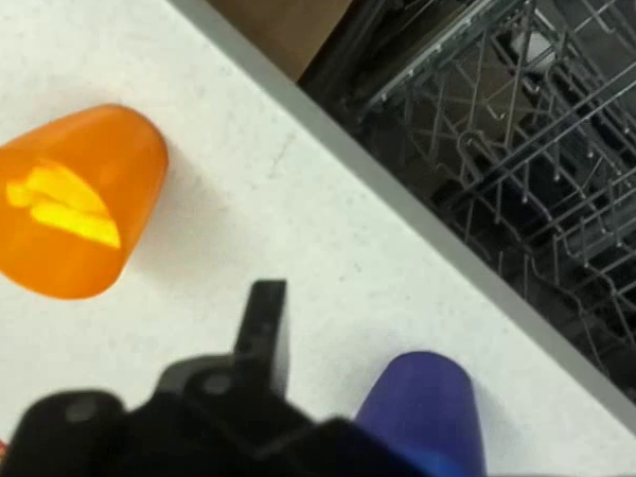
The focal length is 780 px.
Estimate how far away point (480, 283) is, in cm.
40.2
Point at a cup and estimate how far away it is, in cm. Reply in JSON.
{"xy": [423, 411], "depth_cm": 37.4}
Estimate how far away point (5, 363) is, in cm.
51.2
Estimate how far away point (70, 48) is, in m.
0.378
